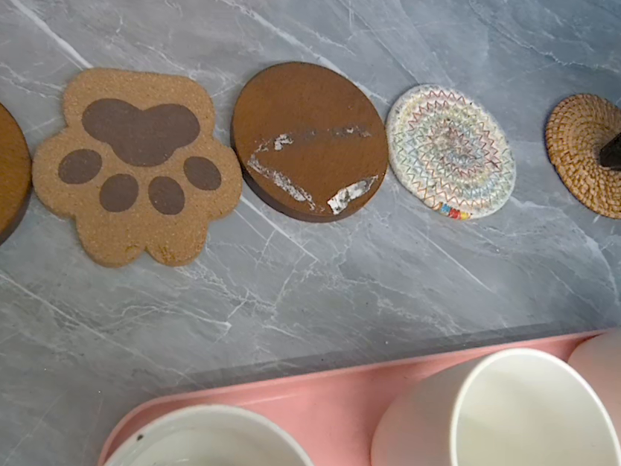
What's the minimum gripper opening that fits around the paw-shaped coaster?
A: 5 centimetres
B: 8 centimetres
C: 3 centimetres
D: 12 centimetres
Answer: D
